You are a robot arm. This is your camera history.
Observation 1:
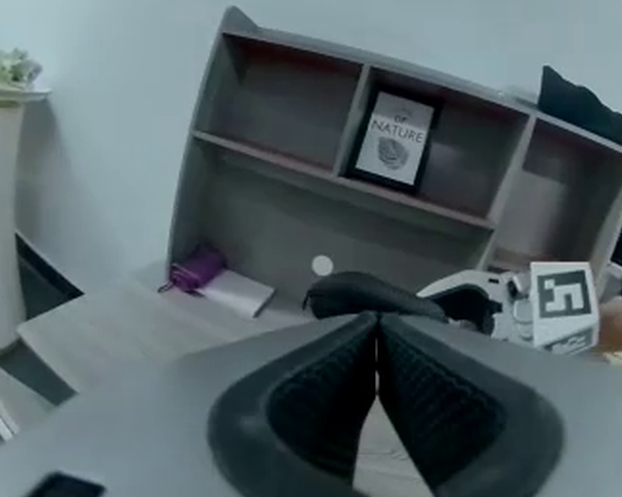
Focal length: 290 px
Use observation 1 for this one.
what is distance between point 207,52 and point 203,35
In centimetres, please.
5.3 cm

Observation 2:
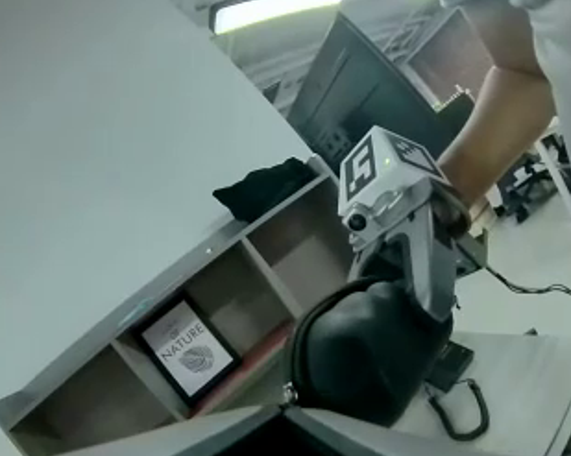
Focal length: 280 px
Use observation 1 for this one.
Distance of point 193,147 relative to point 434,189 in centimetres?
51.2 cm

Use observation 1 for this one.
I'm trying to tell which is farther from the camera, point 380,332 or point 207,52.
Point 207,52

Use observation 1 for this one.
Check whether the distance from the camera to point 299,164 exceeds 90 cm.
No

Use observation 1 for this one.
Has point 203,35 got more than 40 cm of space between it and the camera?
Yes

